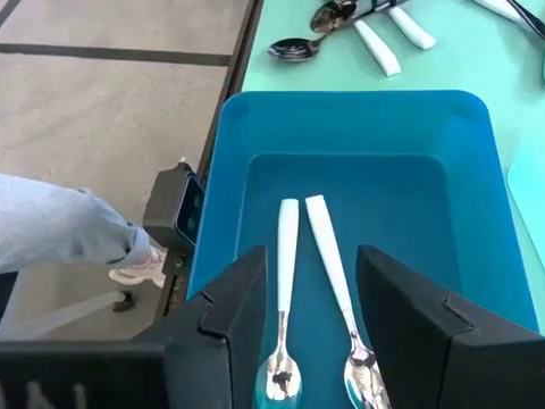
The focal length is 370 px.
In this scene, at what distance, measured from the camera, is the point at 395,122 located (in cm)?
28.1

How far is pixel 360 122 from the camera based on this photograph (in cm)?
28.4

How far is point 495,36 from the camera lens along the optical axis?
0.360 metres

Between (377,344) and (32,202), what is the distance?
717mm

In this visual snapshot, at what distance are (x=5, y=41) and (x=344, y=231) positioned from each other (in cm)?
240.5

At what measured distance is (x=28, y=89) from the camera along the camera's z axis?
176.4cm

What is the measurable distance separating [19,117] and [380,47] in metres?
1.826

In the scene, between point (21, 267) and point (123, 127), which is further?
point (123, 127)

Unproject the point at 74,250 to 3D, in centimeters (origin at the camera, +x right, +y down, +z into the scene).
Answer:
(-38.7, 9.0, 73.3)

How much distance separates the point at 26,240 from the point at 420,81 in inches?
26.40

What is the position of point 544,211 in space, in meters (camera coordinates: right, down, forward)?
(0.187, 0.005, 0.245)

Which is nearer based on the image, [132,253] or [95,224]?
[95,224]

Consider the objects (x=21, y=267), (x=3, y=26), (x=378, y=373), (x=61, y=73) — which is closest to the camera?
(x=378, y=373)

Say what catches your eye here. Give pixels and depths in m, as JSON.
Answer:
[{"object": "dark teal tray", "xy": [231, 170], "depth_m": 0.284}]

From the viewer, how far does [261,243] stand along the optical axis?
0.949 ft

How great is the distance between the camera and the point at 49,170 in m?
1.509

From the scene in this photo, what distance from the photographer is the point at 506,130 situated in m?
0.307

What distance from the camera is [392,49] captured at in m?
0.369
